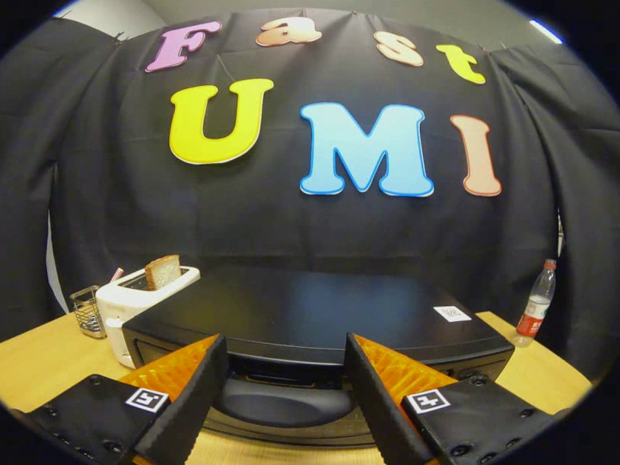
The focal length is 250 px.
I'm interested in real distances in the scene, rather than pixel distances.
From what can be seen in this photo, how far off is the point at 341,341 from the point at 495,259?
700mm

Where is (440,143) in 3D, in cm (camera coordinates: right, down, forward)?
(37.0, -28.6, 57.5)

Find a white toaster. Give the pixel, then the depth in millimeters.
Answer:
(135, 304), 246 millimeters

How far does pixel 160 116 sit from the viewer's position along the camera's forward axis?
556 mm

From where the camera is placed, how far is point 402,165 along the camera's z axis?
1.889ft

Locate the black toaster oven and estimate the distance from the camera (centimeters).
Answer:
(316, 311), 21.8 centimeters

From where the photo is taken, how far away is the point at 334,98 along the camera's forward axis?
22.64 inches

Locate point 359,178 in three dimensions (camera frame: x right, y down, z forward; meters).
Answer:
(0.122, -0.151, 0.578)

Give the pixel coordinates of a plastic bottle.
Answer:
[536,304]

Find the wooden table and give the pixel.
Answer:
[20, 362]

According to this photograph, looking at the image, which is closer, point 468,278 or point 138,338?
point 138,338

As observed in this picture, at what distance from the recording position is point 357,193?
22.89 inches

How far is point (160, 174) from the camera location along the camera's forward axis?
1.852 ft

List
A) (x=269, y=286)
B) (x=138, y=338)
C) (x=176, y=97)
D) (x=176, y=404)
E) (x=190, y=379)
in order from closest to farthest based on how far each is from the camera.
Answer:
(x=176, y=404)
(x=190, y=379)
(x=138, y=338)
(x=269, y=286)
(x=176, y=97)

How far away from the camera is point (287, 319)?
0.198 metres

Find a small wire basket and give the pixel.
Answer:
(88,311)

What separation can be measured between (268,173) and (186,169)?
22.7 centimetres

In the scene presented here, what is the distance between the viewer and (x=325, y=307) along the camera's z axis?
8.96 inches

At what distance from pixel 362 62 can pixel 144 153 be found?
74.0cm

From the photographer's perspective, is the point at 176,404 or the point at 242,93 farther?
the point at 242,93

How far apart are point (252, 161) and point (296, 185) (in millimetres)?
131

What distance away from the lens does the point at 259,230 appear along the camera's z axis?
0.582 meters
